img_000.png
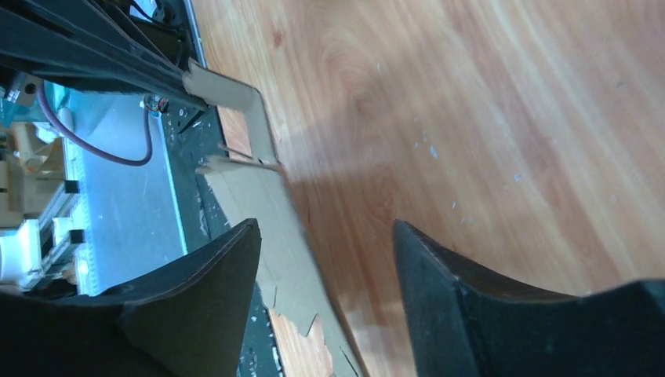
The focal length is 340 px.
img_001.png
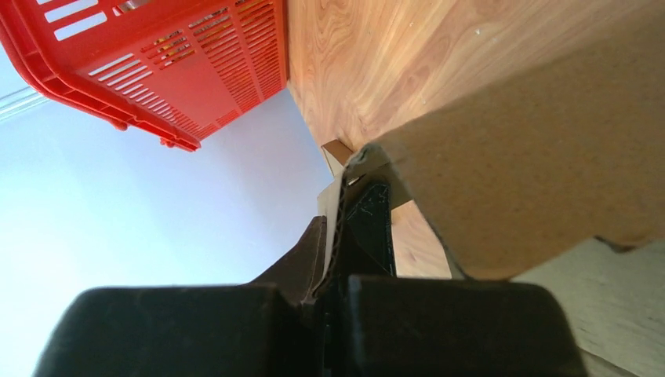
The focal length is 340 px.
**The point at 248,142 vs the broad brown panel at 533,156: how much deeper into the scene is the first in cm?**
About 72.3 cm

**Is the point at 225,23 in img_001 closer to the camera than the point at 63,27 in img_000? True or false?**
False

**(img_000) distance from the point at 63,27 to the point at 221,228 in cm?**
About 26.8 cm

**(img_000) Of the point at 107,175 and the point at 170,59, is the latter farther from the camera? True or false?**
False

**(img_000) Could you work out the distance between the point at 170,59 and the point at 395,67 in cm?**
About 30.3 cm

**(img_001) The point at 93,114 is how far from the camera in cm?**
About 33.9 cm

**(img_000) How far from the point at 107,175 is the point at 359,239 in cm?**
About 55.1 cm

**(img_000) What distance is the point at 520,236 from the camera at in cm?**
About 19.4 cm

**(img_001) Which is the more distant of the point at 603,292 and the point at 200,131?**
The point at 200,131

